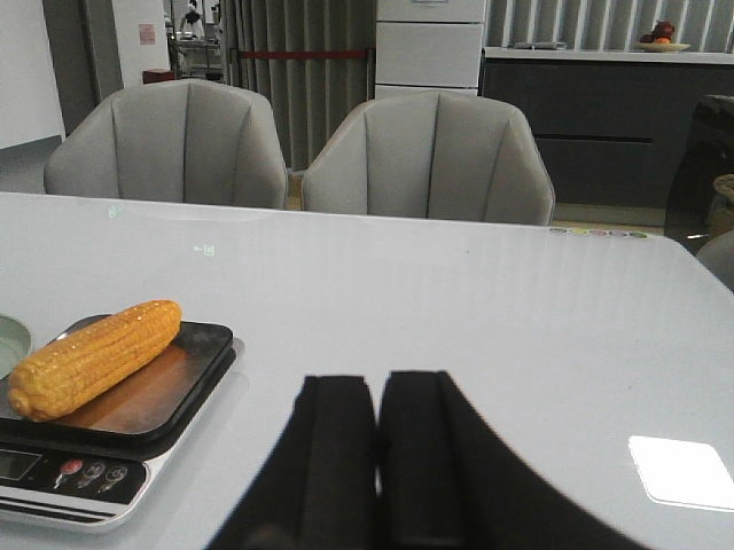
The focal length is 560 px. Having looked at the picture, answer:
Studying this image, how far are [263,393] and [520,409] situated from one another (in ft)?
0.675

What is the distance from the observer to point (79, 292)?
0.626 meters

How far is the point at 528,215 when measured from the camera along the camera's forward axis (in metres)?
1.058

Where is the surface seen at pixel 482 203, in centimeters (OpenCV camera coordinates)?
(24.1, -11.8, 114.4)

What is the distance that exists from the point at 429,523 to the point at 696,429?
448 mm

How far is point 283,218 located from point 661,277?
53.8cm

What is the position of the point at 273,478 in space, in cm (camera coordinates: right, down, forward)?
(-1.3, 3.1, 8.0)

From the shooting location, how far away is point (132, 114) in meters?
1.217

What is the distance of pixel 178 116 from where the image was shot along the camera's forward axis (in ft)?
4.083

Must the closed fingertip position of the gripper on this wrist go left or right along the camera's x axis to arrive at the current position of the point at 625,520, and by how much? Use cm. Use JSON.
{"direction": "right", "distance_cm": 15.8}

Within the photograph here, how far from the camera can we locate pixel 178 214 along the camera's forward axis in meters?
0.892

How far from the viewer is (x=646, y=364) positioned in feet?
1.697

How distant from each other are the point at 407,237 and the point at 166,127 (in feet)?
2.275

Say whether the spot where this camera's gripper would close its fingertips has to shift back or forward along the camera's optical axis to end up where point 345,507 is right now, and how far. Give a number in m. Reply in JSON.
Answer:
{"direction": "back", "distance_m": 0.042}

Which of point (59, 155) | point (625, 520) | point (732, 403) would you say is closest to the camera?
point (625, 520)

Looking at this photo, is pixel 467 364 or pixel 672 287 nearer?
pixel 467 364

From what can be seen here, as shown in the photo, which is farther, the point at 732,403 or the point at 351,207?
the point at 351,207

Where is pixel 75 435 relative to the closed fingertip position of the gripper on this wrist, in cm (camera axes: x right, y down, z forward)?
(-18.4, 7.7, 24.1)

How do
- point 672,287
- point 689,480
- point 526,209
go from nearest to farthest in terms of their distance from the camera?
1. point 689,480
2. point 672,287
3. point 526,209

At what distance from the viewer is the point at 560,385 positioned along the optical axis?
48.3 cm

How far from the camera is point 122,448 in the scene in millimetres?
353

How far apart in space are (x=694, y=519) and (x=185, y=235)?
2.207 ft

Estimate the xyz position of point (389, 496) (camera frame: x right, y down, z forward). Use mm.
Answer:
(4, 33, 79)

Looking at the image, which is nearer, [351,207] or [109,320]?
[109,320]

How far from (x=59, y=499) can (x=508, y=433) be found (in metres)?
0.298

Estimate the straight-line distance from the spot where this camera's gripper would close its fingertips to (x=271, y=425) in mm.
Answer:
324

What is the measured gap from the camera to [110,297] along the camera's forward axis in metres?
0.616
